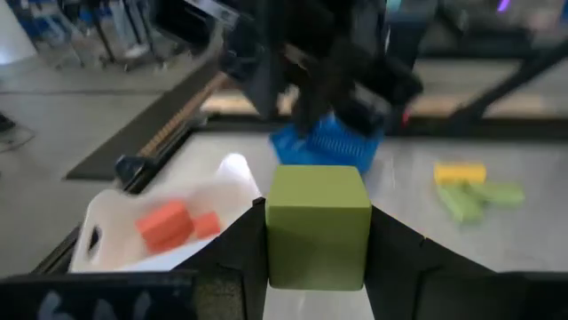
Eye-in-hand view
Query: Wider than 5 cm? I mean the green block at 319,226.
Result: No
Query: Estimate the camera's range to the green block at 319,226. [cm] No need to be exact.
Result: Approximately 8 cm
